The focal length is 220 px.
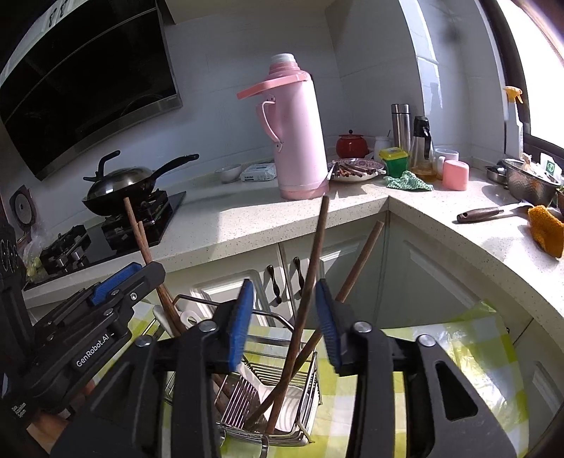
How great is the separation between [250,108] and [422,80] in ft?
2.286

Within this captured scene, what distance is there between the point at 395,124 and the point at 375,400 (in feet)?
2.374

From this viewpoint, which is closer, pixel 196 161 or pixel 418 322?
pixel 418 322

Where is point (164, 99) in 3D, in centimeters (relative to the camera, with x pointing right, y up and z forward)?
(-45.5, 51.2, 62.8)

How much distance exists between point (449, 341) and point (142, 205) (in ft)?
2.618

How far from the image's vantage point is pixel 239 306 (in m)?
0.092

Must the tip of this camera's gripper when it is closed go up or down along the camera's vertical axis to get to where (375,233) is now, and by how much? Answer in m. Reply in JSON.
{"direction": "up", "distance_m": 0.036}

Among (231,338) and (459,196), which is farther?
(459,196)

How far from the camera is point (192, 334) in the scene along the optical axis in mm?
72

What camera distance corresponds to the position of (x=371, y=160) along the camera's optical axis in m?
0.640

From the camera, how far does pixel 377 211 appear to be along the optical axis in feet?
1.590

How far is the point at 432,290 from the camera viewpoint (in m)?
0.413

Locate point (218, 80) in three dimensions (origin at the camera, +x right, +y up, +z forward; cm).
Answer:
(-28.1, 65.5, 73.7)

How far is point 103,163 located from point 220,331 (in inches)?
32.00

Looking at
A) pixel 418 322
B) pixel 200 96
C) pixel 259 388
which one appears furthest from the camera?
pixel 200 96

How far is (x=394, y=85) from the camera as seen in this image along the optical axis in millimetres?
544

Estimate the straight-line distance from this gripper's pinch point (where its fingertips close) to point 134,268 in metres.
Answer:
0.140

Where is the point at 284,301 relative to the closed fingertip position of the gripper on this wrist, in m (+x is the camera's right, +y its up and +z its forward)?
(0.002, -0.149, 0.441)

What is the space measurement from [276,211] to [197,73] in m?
0.754

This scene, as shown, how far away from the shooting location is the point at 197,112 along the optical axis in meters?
0.781

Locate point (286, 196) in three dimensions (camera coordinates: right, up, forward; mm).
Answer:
(8, 93, 549)

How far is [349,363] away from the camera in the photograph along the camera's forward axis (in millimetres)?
64

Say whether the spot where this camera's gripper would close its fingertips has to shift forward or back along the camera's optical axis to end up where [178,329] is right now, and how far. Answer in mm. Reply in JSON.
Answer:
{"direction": "forward", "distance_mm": 43}

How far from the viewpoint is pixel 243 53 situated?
69.9cm

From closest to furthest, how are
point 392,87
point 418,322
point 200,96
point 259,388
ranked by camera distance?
point 259,388 < point 418,322 < point 392,87 < point 200,96

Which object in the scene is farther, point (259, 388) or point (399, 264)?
point (399, 264)

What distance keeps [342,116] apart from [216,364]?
111.3cm
